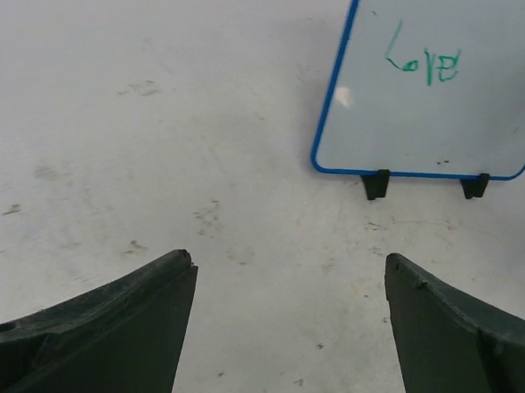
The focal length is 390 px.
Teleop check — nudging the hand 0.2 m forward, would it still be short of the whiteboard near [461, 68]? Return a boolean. True
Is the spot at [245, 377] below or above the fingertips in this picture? Below
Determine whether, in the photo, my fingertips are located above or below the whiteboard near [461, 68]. Below
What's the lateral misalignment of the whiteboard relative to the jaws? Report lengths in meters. 0.159 m right
